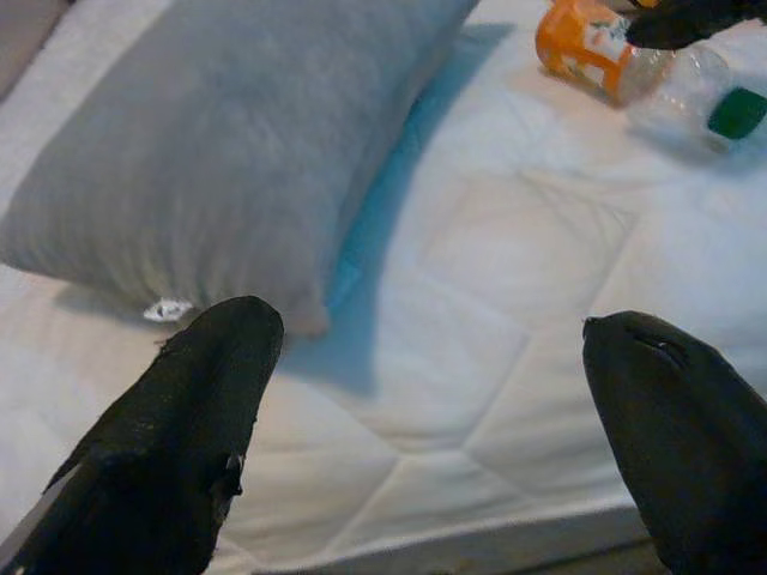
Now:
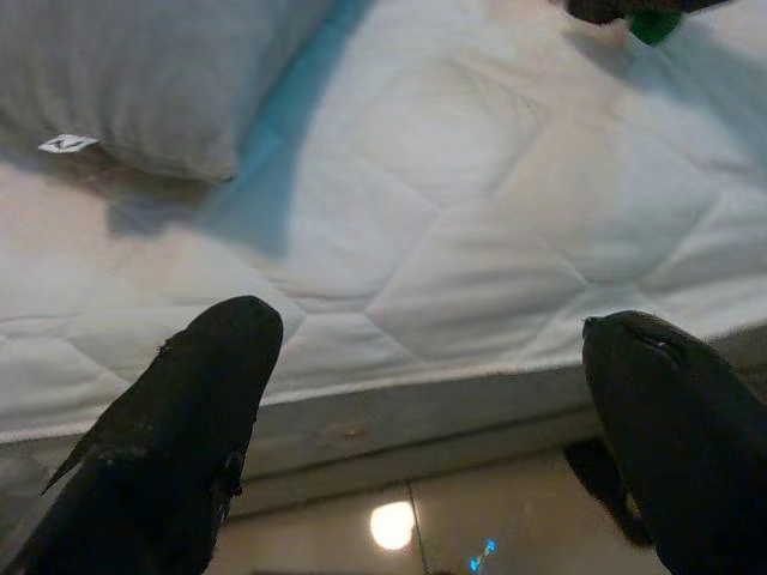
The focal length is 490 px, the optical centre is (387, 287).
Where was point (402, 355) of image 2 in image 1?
[507, 492]
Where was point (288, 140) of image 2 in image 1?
[368, 274]
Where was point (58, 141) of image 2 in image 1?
[160, 308]
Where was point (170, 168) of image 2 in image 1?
hidden
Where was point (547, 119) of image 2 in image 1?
[633, 225]
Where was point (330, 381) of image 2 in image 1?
[430, 525]
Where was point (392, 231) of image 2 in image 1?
[483, 359]
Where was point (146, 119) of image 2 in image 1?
[240, 284]
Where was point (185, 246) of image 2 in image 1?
[274, 390]
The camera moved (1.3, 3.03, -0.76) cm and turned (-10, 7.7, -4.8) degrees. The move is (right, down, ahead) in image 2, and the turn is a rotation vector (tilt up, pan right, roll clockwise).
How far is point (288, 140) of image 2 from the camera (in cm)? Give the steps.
Same point in image 1: (368, 274)
Lens distortion: small
Without the rotation = (368, 274) rotated by (10, -7.7, 4.8) degrees = (305, 182)
Shift in y = 182 - 140 = 42 px
Pixels from centre = 182 - 287 = -105 px
Depth = (focal length * move down - pixels from centre * move ahead) / shift = (490 * 3.03 - (-105) * (-0.76)) / 42 = (1484.7 - 79.8) / 42 = 1404.9 / 42 = 33.5 cm
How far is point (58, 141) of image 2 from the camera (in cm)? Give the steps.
Same point in image 1: (160, 308)
Lens distortion: small
Without the rotation = (160, 308) rotated by (10, -7.7, 4.8) degrees = (73, 197)
Shift in y = 197 - 141 = 56 px
Pixels from centre = 197 - 287 = -90 px
Depth = (focal length * move down - pixels from centre * move ahead) / shift = (490 * 3.03 - (-90) * (-0.76)) / 56 = (1484.7 - 68.4) / 56 = 1416.3 / 56 = 25.3 cm
